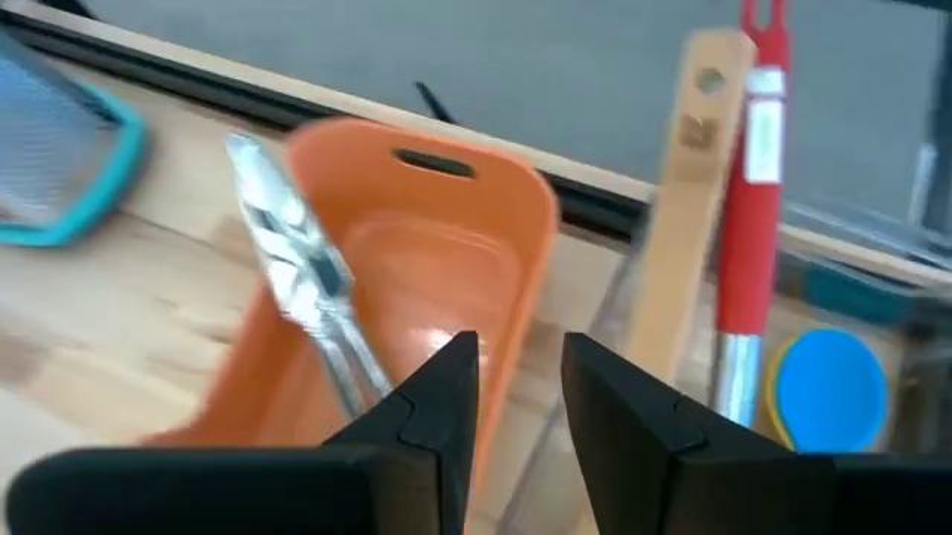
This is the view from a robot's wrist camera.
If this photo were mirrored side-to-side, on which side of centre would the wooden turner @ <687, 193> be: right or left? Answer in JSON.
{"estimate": "left"}
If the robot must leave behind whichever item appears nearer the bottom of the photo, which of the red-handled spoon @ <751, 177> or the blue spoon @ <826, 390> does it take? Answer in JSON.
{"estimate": "the red-handled spoon"}
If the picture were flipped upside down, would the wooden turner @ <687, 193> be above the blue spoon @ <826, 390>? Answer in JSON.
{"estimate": "no"}
